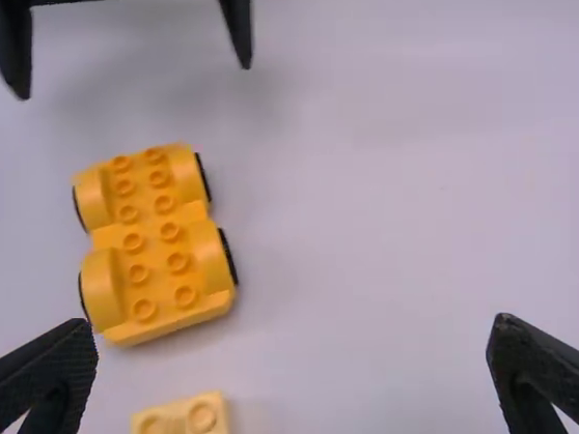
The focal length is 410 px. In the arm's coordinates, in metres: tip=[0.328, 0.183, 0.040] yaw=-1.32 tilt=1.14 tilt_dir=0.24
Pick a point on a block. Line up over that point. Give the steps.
Block: at (182, 415)
Where the gripper would land: (286, 408)
Offset right in the image ≈ -0.036 m
Offset up in the image ≈ -0.006 m
Image right, in the arm's axes = (cos(yaw), sin(yaw)) = (cos(-1.32), sin(-1.32)) = (0.248, -0.969)
Image up, in the arm's axes = (-sin(yaw), cos(yaw)) = (0.969, 0.248)
Move = offset right × image right + offset up × image up = -0.036 × (0.248, -0.969) + (-0.006) × (0.969, 0.248) = (-0.015, 0.033) m
Goal = tip + move = (0.328, 0.183) + (-0.015, 0.033) = (0.313, 0.216) m
Length of the move = √((-0.015)² + 0.033²) = 0.036 m
Lined up before the move (within 0.02 m)? 0.036 ≥ 0.02, so no
